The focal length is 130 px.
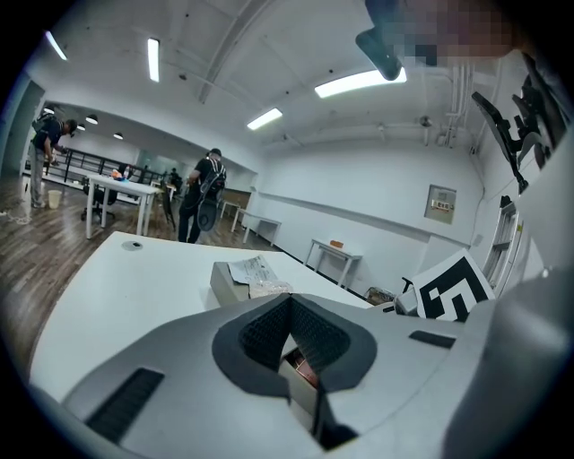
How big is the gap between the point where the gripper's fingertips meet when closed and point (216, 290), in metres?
0.228

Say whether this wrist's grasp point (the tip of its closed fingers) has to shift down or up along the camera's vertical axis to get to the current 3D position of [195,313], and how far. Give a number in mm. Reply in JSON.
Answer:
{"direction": "down", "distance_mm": 103}

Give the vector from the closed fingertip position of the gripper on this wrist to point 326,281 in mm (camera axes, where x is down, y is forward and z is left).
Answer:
(188, 455, -154)

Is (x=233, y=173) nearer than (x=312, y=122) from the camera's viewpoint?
No

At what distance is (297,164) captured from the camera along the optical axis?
11.754 feet

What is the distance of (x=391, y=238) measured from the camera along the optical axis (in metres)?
1.947

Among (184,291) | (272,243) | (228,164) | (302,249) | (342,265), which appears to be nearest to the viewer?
(184,291)

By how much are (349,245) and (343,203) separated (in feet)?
2.661

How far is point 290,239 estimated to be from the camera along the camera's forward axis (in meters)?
3.436

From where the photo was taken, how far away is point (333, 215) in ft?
9.014

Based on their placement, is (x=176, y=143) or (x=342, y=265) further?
(x=176, y=143)

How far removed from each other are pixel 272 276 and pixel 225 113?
190.65 inches

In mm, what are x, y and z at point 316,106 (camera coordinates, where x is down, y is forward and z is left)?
(-2464, 2189, -544)

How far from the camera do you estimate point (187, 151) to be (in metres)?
3.721

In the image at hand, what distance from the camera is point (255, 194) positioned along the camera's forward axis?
15.609 ft

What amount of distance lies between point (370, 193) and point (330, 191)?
2.771 ft

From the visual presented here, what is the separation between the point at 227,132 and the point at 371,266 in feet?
16.474

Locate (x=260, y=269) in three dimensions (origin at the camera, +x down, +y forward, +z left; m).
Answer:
(0.093, 0.289, 0.063)

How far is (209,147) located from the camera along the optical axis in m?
3.277

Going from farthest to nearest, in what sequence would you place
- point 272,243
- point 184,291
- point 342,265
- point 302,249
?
point 272,243
point 302,249
point 342,265
point 184,291

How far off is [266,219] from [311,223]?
1.137m

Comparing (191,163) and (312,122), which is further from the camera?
(191,163)

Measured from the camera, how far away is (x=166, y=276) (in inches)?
9.42

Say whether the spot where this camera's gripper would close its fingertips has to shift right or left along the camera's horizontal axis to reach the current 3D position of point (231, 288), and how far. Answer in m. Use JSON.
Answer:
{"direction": "left", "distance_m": 0.107}

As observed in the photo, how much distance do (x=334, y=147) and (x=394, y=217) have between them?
2.070 meters

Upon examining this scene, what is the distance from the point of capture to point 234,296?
0.656ft

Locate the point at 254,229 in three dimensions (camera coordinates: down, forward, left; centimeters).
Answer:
(5.7, 455.9, 119.6)
